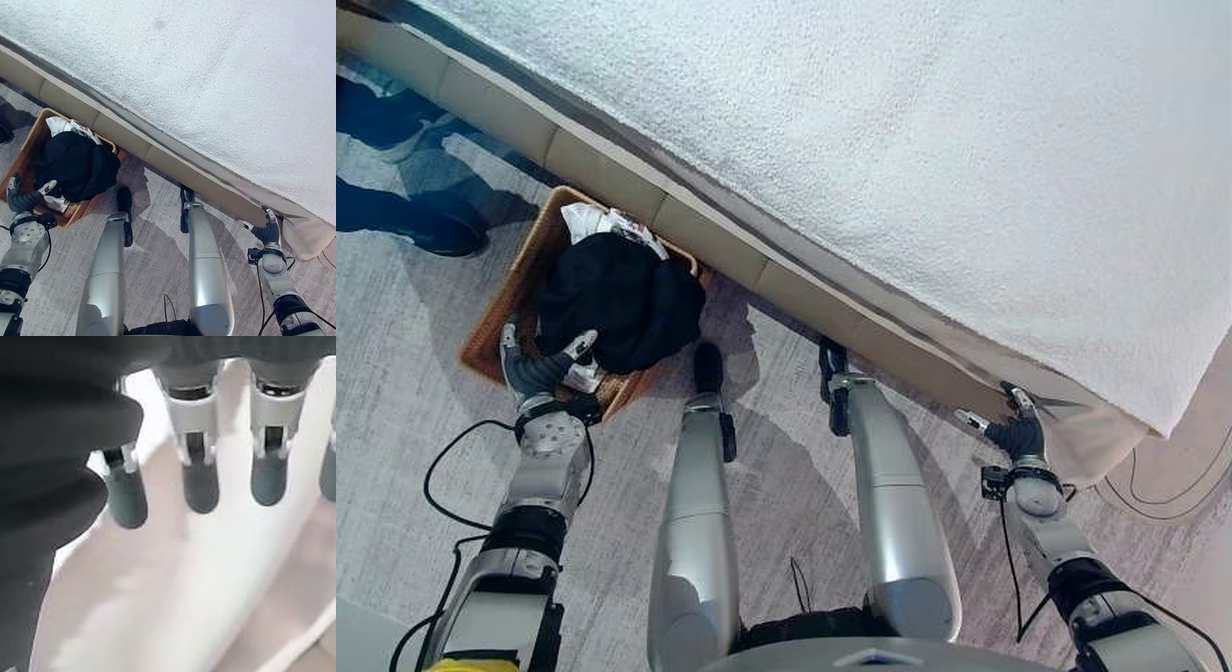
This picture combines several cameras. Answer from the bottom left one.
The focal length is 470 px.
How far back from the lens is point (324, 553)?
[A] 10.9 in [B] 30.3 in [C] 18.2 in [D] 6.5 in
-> [A]
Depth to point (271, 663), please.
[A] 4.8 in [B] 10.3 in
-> [B]
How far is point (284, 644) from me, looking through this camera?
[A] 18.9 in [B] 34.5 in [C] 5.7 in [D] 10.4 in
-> [D]
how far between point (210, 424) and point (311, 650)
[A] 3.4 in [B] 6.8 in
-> [B]
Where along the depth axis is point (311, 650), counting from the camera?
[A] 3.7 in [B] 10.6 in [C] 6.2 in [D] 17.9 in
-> [B]
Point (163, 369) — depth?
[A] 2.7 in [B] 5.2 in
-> [B]
